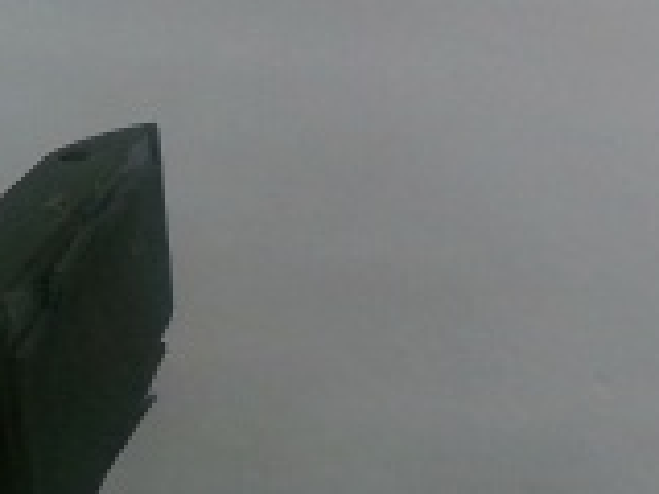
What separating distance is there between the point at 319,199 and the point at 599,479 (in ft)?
0.200

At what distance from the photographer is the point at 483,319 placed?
141mm

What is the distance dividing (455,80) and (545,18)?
0.083ft

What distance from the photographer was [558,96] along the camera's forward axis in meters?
0.161

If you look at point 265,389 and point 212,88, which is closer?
point 265,389

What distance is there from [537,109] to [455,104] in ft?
0.051

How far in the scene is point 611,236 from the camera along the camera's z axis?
15.0cm

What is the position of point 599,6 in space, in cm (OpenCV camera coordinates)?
(5.4, -4.8, 17.2)

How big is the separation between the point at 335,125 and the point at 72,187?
7.6 cm

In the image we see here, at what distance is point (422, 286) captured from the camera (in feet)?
0.466

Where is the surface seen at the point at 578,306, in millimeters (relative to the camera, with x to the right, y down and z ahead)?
(41, 10, 144)

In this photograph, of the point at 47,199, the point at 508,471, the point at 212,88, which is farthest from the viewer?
the point at 212,88

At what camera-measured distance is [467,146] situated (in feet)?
0.507

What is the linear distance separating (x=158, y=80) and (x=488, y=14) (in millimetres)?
63

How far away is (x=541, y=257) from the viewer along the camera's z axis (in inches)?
5.78

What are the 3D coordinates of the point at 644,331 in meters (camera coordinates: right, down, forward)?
(0.051, 0.014, 0.143)

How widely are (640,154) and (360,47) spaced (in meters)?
0.055

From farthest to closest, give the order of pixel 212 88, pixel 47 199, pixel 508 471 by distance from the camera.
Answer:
pixel 212 88, pixel 508 471, pixel 47 199

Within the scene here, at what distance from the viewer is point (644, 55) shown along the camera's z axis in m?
0.168

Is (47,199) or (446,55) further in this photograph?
(446,55)

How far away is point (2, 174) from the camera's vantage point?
5.63 inches

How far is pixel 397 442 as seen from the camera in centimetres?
13.1
